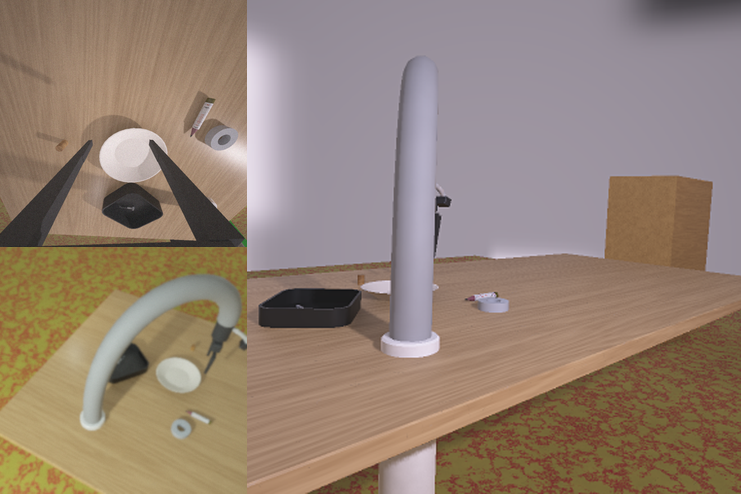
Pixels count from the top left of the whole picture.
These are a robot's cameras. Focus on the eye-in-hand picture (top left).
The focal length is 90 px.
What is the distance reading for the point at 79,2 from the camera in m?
0.153

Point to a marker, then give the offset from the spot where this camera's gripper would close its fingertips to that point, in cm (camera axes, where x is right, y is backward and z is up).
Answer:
[202, 115], offset (19.2, -6.4, 5.1)

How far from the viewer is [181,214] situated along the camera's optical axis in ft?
1.314

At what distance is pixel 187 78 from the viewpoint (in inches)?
7.88

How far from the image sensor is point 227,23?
168 mm

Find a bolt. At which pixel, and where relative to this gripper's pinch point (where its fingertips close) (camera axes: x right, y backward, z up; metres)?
(127,206), offset (0.018, -0.198, -0.289)

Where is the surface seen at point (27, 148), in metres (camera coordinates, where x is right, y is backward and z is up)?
(-0.266, -0.254, -0.068)

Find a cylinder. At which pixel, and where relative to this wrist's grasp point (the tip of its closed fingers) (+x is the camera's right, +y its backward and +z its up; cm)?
(61, 145), offset (-14.9, -7.4, -2.4)

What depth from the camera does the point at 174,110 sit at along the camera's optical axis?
22.6 centimetres

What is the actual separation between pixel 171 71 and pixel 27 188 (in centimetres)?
55.4

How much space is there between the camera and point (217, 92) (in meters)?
0.213

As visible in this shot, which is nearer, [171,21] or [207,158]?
[171,21]

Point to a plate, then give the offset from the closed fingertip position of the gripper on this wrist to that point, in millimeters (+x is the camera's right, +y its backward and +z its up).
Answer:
(131, 155), offset (27, -115, -62)

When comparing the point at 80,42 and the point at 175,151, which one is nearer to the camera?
the point at 80,42

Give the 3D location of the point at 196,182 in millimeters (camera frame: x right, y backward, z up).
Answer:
(258, -327, -211)

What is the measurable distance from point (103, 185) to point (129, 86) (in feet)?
1.081

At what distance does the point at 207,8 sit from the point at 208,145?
11.68 inches

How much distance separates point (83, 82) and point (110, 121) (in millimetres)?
104

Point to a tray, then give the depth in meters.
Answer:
[140, 205], 0.363 meters

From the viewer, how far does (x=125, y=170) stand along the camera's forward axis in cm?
28.3

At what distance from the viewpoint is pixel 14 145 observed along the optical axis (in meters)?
0.250
